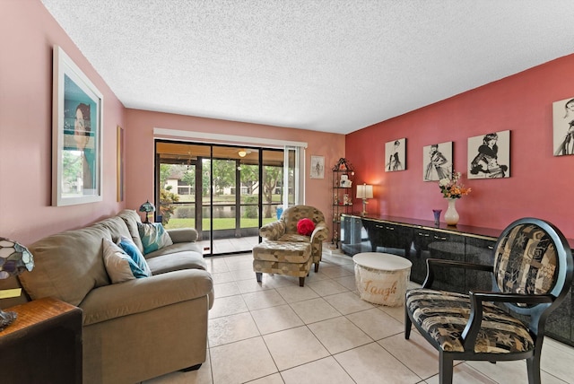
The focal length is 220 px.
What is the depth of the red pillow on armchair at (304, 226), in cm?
362.7
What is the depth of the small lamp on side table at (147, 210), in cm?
327.9
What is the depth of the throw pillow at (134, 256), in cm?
182.5
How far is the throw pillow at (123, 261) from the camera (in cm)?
151.3
